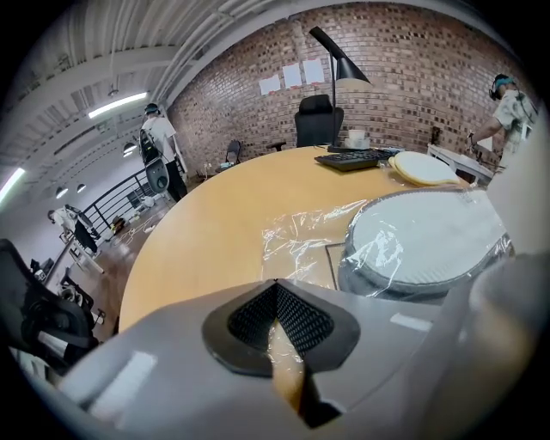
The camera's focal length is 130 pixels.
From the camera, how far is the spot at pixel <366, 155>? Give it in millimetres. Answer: 311 mm
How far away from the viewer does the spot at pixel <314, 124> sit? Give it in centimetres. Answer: 111.8 cm
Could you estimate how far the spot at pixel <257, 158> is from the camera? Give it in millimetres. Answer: 602 mm
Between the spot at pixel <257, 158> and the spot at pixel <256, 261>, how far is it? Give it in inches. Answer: 22.8 in
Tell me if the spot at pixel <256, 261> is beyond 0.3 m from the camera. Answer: No
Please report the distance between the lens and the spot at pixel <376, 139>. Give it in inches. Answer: 43.8 in
